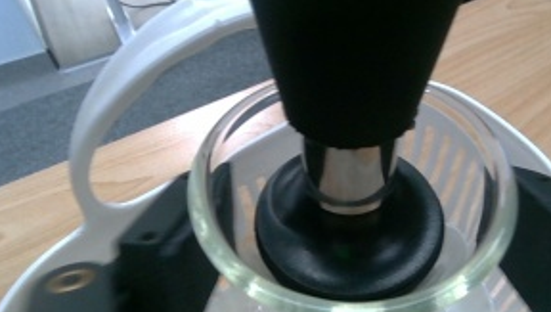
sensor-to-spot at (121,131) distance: 1.29 m
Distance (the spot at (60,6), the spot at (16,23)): 0.48 m
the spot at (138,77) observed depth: 0.09 m
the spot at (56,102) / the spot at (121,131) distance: 0.29 m
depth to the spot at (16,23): 1.41 m
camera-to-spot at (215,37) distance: 0.09 m
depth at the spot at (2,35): 1.41 m
